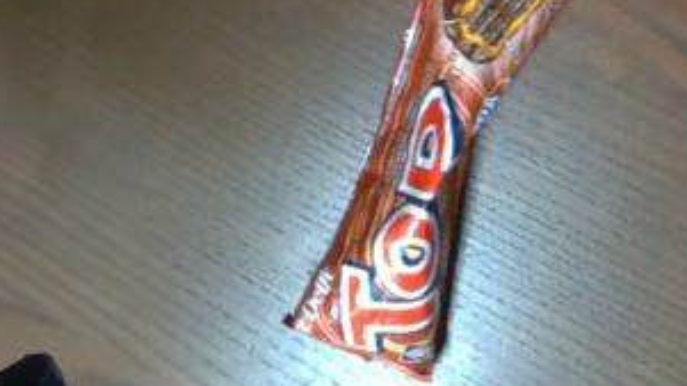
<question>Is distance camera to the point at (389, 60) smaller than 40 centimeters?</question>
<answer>Yes.</answer>
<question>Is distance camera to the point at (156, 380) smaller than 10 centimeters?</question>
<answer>No.</answer>
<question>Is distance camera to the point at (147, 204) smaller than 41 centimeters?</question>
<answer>Yes.</answer>
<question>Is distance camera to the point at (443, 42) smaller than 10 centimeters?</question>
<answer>No.</answer>
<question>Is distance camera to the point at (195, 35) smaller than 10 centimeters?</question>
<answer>No.</answer>
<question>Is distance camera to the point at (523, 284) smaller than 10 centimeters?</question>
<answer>No.</answer>
